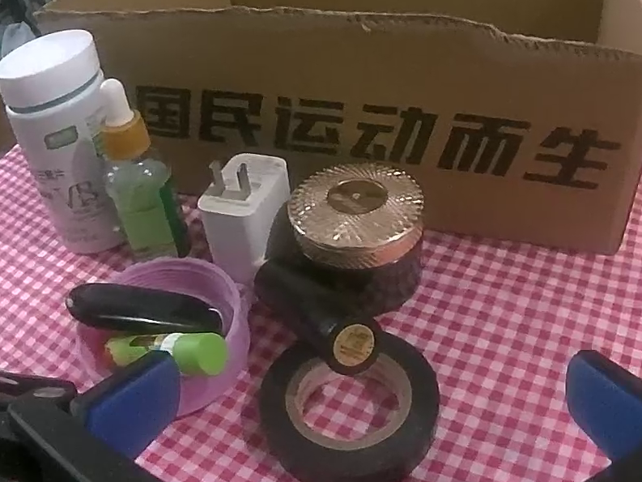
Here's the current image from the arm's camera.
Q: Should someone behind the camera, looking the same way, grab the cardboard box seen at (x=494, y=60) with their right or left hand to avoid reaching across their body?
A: right
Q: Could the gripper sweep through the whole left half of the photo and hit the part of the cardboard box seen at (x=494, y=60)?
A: no
